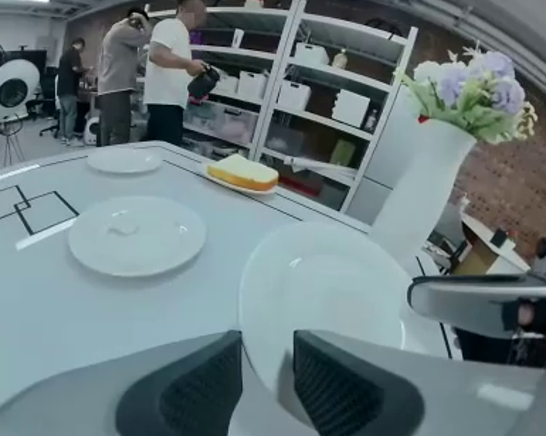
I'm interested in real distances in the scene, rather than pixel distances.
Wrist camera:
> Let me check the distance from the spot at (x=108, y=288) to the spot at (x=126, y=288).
They're about 0.7 in apart.
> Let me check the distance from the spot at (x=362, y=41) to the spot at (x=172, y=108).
They're about 68.6 in apart.
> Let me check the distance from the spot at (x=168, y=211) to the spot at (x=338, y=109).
They're about 69.9 in apart.
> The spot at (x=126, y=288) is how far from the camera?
Depth: 6.4 in.
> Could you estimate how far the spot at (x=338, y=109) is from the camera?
Its depth is about 64.7 in.
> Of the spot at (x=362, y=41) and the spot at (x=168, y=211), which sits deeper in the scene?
The spot at (x=362, y=41) sits farther back.
